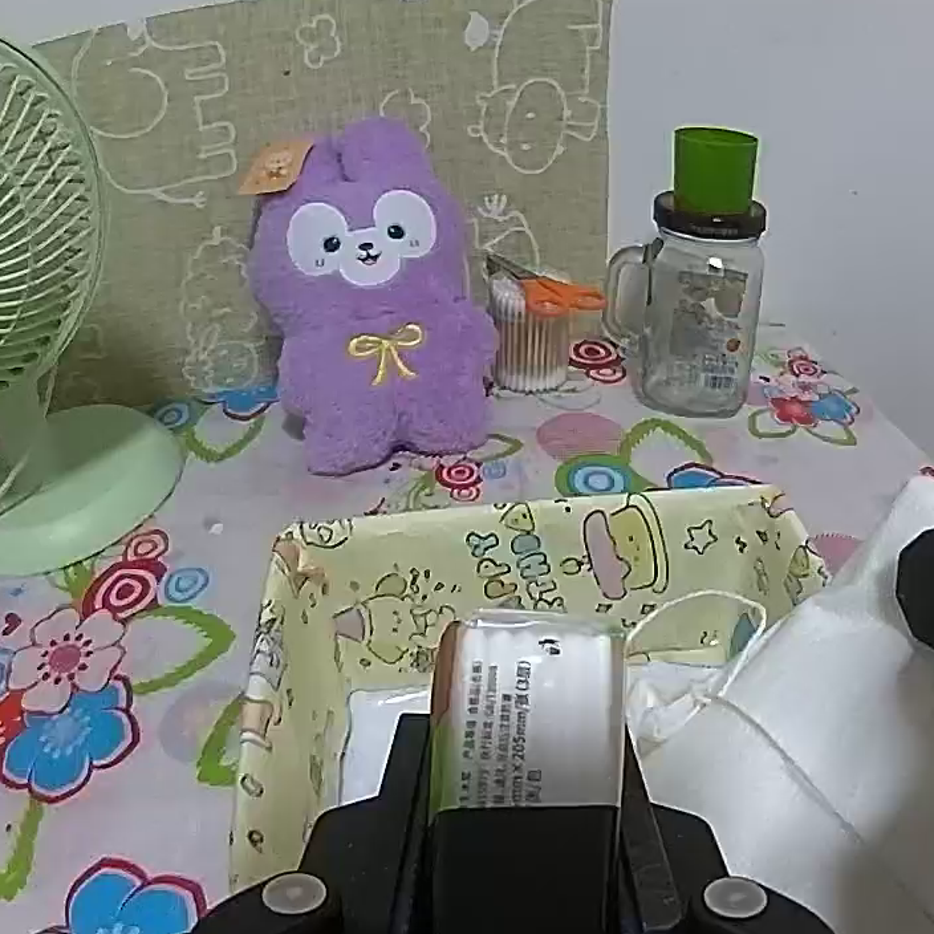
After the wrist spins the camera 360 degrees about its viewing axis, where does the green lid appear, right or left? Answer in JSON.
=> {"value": "right"}
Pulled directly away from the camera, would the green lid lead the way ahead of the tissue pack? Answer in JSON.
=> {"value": "yes"}
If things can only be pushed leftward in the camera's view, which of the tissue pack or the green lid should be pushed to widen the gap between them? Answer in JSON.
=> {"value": "the tissue pack"}
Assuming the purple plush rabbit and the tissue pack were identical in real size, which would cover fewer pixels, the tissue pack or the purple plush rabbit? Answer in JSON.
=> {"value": "the purple plush rabbit"}
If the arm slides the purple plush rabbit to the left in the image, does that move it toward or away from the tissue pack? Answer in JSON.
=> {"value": "away from"}
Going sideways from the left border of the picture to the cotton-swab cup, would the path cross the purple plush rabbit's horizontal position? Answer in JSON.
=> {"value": "yes"}
